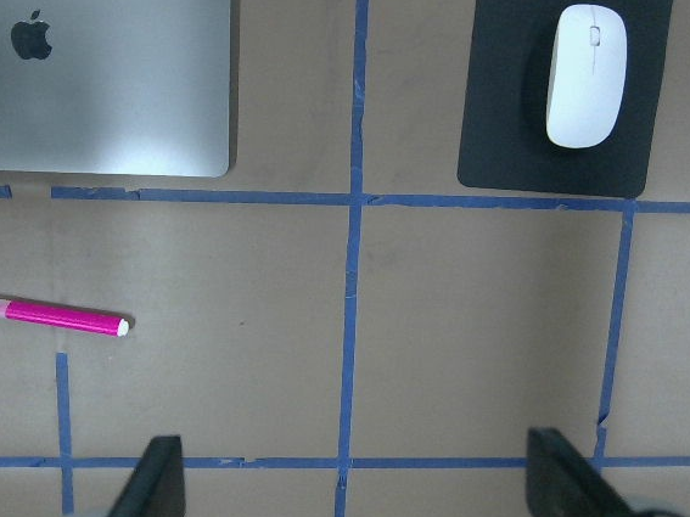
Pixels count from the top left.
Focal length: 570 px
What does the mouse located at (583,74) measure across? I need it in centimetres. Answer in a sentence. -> From the image, the width of the mouse located at (583,74) is estimated at 6.2 centimetres.
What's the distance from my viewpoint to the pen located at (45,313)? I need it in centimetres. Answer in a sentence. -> The pen located at (45,313) has a depth from the camera of 46.9 centimetres.
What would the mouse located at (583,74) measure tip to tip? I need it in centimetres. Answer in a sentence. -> The overall length of the mouse located at (583,74) works out to 11.4 centimetres.
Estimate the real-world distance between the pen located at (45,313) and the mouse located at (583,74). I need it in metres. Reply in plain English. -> Straight-line distance, the pen located at (45,313) to the mouse located at (583,74): 0.476 metres.
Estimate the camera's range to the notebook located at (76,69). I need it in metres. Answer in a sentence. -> The camera is separated from the notebook located at (76,69) by 0.438 metres.
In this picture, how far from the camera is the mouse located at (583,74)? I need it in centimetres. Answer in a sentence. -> The range from the camera to the mouse located at (583,74) is 44.7 centimetres.
